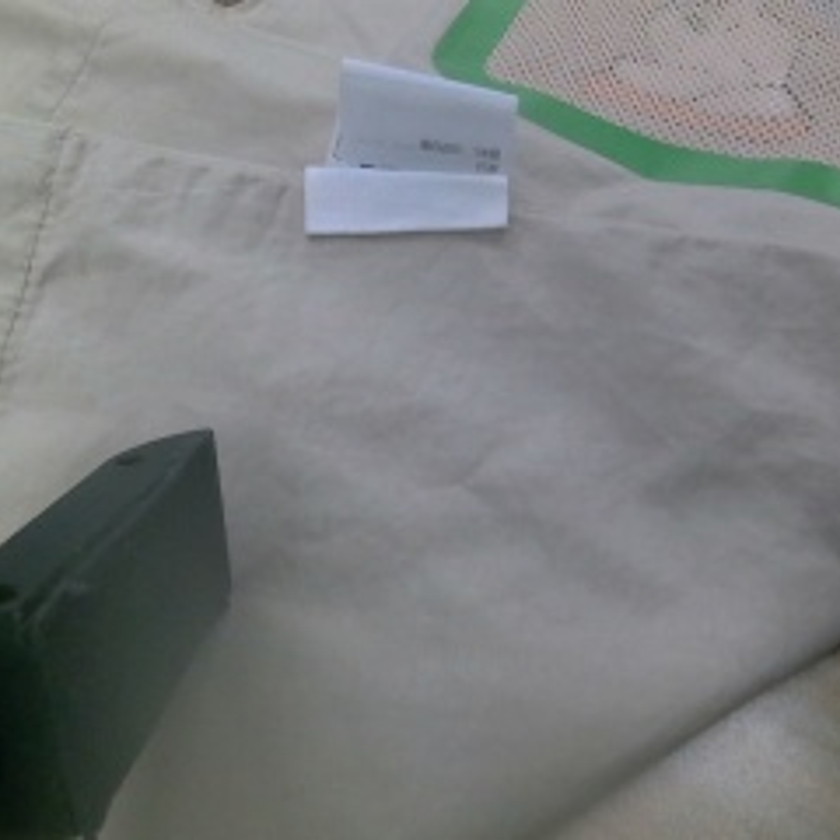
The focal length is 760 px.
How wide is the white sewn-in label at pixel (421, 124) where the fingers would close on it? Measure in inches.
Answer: 0.5 inches
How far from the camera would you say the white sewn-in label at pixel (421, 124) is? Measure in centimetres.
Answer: 11.5 centimetres
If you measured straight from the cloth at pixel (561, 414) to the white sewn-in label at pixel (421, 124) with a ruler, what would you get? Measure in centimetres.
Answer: 4.9 centimetres
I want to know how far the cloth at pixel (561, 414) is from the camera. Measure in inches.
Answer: 4.2 inches
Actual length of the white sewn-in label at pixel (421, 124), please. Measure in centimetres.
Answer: 2.6 centimetres
